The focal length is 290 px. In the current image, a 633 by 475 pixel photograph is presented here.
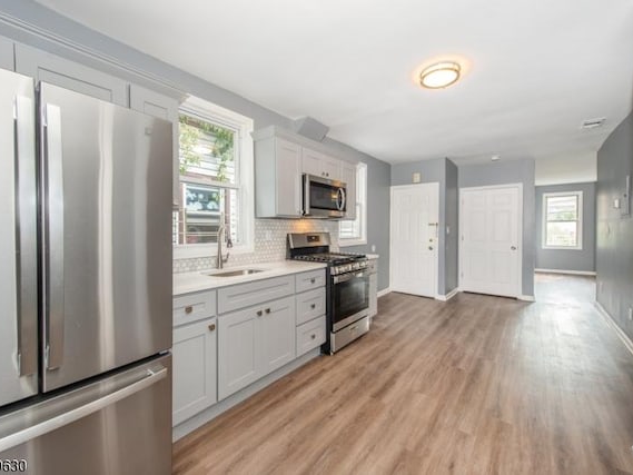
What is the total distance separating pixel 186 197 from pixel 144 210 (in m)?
1.27

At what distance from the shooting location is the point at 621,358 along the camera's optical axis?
281 centimetres

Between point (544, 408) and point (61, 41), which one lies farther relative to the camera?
point (544, 408)

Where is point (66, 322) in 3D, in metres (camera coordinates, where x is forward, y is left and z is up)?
(1.12, 0.95, -0.32)

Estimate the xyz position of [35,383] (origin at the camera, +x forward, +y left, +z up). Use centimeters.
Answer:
(108, 102, -53)

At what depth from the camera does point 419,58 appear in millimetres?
2186

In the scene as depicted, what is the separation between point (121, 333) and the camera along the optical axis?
1288mm

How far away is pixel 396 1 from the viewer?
5.43 feet

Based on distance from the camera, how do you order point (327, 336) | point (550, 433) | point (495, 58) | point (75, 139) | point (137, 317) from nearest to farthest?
1. point (75, 139)
2. point (137, 317)
3. point (550, 433)
4. point (495, 58)
5. point (327, 336)

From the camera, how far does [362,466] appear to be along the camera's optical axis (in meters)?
1.60

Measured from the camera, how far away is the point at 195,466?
5.34 feet

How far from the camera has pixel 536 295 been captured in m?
5.60

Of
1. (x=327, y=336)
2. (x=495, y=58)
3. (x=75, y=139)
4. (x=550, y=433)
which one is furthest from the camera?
(x=327, y=336)

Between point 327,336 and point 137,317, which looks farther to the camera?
point 327,336

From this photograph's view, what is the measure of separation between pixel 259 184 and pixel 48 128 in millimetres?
2012

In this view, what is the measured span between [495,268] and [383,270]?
215 cm

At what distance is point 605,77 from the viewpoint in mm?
2410

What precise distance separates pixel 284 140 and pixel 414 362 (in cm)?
258

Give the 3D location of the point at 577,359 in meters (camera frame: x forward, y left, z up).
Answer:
(2.82, -2.60, -1.22)

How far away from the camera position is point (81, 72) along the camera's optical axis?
4.82 ft

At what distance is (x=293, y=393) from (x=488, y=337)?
8.27 ft

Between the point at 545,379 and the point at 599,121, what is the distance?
121 inches

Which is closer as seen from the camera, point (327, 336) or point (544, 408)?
point (544, 408)
